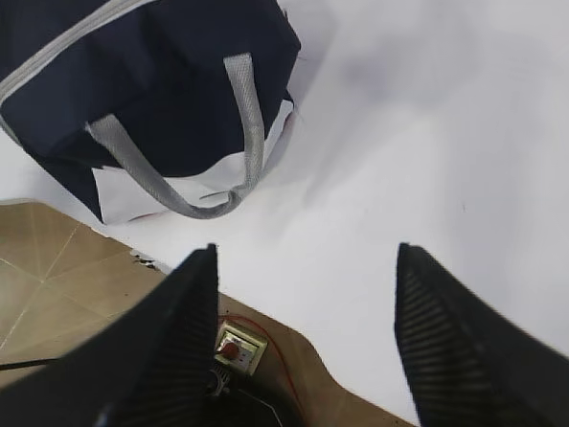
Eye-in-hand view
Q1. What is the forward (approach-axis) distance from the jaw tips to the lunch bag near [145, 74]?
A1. 0.219m.

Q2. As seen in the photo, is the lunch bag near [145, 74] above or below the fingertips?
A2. Above.

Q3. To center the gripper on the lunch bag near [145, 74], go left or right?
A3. Left.

